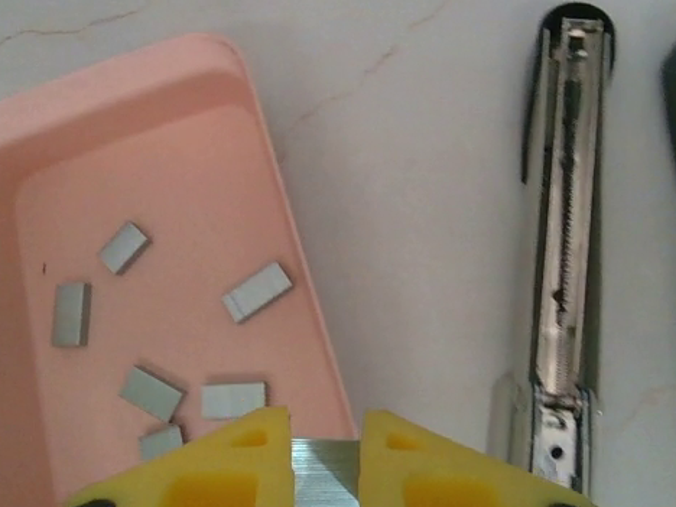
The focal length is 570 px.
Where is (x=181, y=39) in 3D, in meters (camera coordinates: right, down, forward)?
(-0.058, -0.079, 0.207)

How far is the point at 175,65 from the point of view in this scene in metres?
0.215

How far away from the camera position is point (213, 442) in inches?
3.13

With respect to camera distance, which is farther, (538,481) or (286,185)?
(286,185)

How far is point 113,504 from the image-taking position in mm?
63

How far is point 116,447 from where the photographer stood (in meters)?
0.215

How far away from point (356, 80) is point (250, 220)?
7.5cm

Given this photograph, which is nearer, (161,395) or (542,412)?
(542,412)

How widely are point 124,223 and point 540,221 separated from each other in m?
0.165

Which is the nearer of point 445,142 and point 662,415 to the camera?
point 662,415

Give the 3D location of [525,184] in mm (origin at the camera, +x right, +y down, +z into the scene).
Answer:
(72, -27, 220)

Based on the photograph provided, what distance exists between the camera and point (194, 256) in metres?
0.230

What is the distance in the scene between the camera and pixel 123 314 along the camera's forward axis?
0.228 metres

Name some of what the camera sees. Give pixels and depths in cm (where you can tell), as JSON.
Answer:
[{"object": "pink tray", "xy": [282, 182]}, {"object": "stapler", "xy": [564, 283], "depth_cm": 18.5}]

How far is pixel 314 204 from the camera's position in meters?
0.230

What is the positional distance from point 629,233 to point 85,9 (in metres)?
0.263

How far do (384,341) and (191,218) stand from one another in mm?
93

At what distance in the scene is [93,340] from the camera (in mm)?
227
